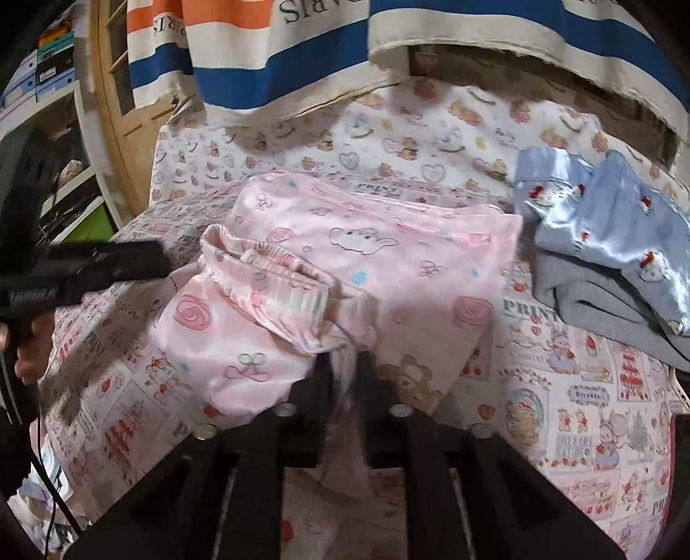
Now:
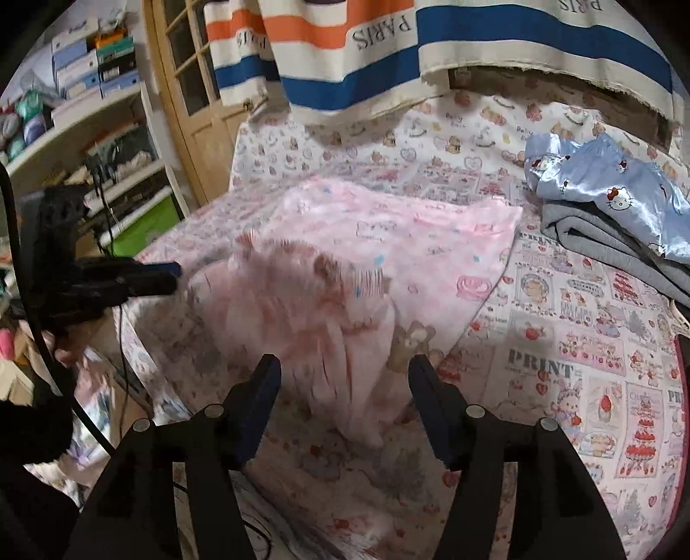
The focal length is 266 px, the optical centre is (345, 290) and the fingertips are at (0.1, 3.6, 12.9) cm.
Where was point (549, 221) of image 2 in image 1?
[548, 284]
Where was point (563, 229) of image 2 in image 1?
[569, 300]
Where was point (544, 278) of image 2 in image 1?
[538, 394]
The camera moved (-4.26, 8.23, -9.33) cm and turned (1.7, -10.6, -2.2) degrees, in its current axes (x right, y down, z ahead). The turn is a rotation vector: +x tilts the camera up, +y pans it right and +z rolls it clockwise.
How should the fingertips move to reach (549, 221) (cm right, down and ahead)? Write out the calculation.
In image 1: (548, 284)
Lens distortion: too large to triangulate
Depth by eye ≈ 22.0 cm
Right of the camera ≈ 22.4 cm
Down from the camera ≈ -7.6 cm
From the fingertips = (right, down, depth) − fingertips = (22.4, -7.6, 22.0) − (0.1, 3.6, 12.9) = (22.3, -11.2, 9.1) cm
Between the fingers? no
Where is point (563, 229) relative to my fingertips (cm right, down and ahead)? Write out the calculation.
In image 1: (569, 300)
Lens distortion: too large to triangulate
Depth by eye ≈ 20.5 cm
Right of the camera ≈ 23.2 cm
Down from the camera ≈ -6.5 cm
From the fingertips = (right, down, depth) − fingertips = (23.2, -6.5, 20.5) − (0.1, 3.6, 12.9) = (23.1, -10.1, 7.6) cm
Between the fingers? no
